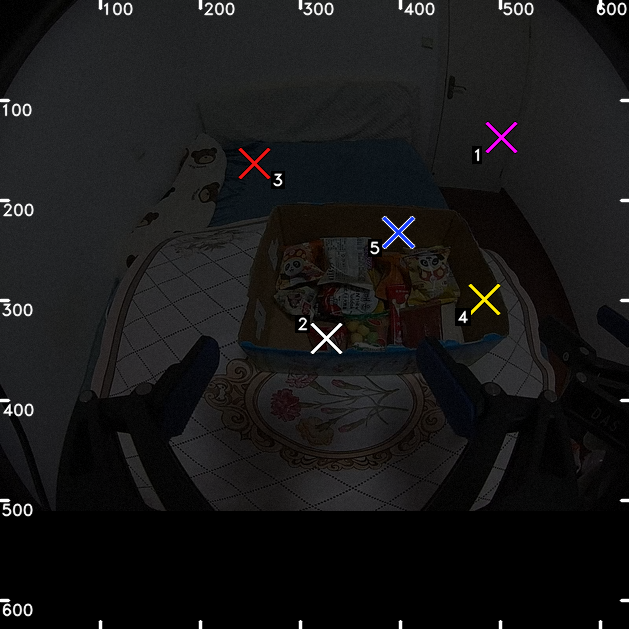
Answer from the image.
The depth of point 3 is 142.1 cm.
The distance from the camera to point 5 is 42.5 cm.
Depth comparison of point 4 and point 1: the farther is point 1.
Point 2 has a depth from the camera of 33.6 cm.
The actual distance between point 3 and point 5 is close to 130.4 cm.
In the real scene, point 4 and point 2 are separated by 24.2 cm, point to point.
